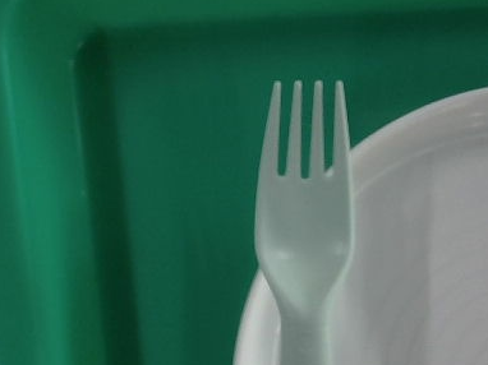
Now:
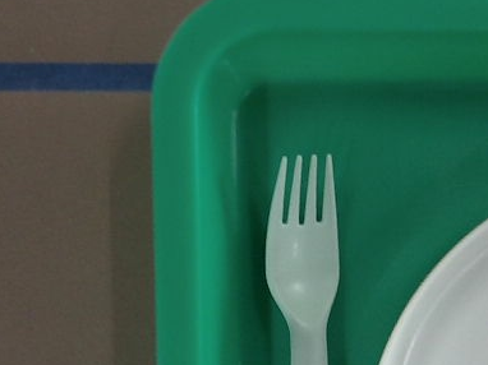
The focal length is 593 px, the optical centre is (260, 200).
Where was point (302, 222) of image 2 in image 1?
moved
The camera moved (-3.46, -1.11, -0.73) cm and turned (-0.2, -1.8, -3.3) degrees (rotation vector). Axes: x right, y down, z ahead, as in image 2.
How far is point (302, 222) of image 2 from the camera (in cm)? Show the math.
In image 1: it moved, so can't triangulate
Depth ~ 19.6 cm
